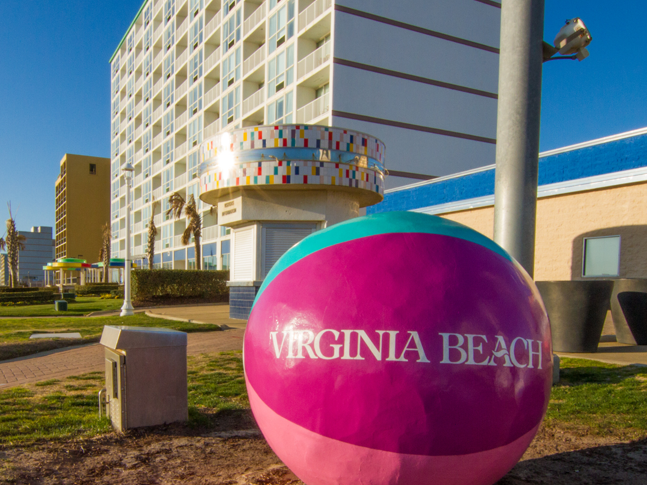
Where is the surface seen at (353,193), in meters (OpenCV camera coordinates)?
(0.87, -1.53, 17.35)

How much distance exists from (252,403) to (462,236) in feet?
5.46

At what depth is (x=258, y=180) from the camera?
15845mm

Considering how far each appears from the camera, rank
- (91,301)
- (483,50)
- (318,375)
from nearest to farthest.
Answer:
(318,375) < (91,301) < (483,50)

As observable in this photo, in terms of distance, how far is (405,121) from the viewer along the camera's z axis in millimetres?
35927

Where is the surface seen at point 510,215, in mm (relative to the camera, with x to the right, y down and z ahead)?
(2272, -323, 7013)

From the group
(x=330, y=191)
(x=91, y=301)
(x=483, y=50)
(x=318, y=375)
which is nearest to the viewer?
(x=318, y=375)

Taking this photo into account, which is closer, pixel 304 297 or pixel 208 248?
pixel 304 297

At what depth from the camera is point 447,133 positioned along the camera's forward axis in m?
38.0

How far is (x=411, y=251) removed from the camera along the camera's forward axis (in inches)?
123

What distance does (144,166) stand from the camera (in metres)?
64.9

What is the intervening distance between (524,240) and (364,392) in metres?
4.81

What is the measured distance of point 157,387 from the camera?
509 cm

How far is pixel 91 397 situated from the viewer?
6393 millimetres

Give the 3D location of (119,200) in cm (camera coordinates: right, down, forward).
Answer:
(-2887, -598, 7282)

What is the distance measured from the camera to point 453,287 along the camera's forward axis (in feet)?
9.76

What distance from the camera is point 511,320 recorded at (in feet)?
9.92

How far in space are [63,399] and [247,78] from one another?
3876 cm

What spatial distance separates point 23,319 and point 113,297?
2028cm

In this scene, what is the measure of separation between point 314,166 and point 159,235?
46674mm

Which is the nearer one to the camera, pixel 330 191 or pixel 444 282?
pixel 444 282

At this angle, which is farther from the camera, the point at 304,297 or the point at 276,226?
the point at 276,226

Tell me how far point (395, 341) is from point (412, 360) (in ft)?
0.41
